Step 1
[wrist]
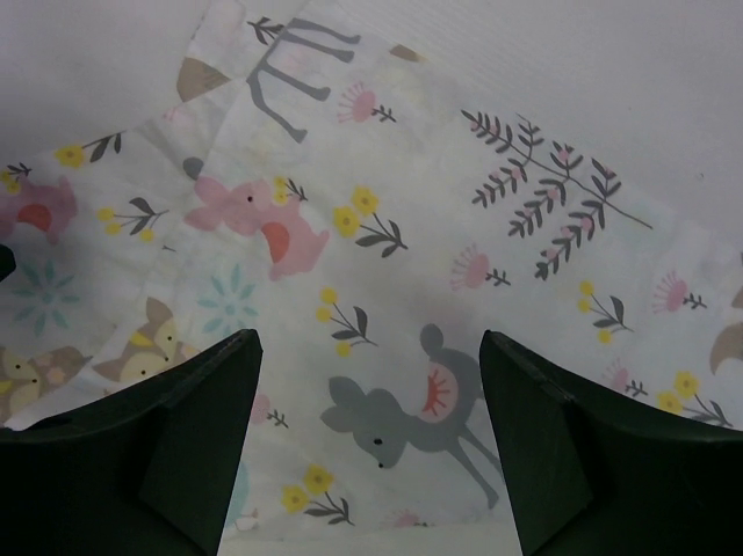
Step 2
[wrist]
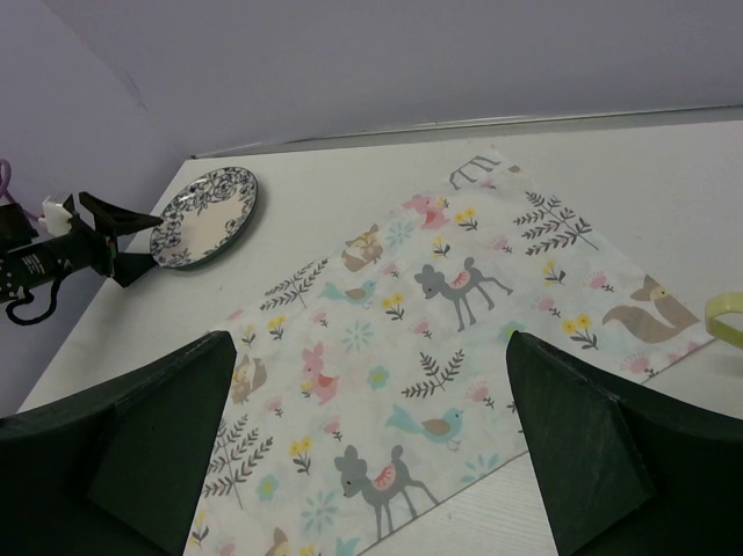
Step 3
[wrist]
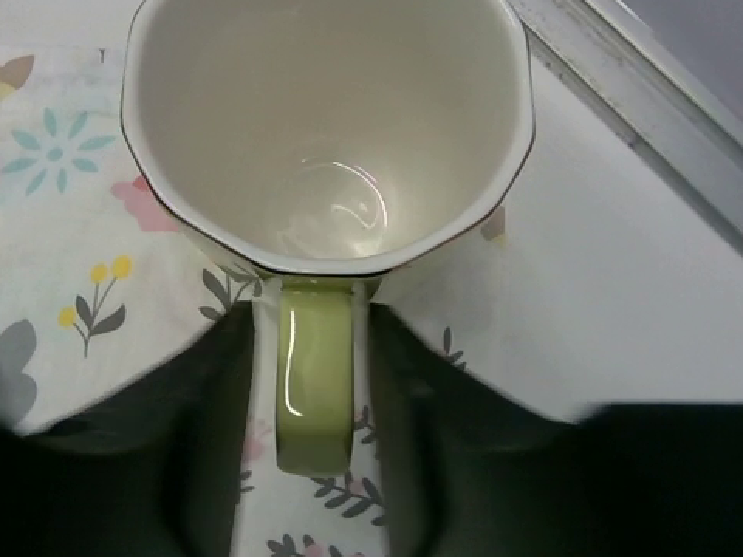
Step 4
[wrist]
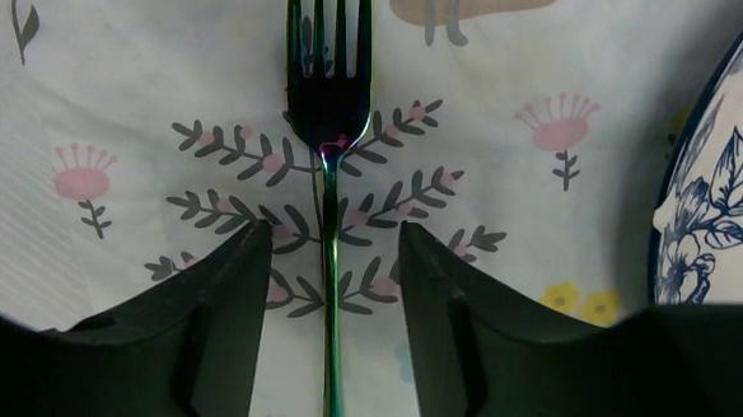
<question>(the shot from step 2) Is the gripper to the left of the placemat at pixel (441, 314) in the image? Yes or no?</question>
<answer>Yes</answer>
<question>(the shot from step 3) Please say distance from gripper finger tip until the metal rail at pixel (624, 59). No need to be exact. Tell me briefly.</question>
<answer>My estimate: 19 centimeters.</answer>
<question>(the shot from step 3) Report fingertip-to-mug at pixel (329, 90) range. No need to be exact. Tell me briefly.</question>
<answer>My estimate: 6 centimeters.</answer>
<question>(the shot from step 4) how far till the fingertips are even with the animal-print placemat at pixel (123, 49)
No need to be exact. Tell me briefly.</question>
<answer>About 3 centimeters.</answer>
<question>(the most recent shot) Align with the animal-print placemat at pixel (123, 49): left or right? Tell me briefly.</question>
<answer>I'd say left.</answer>
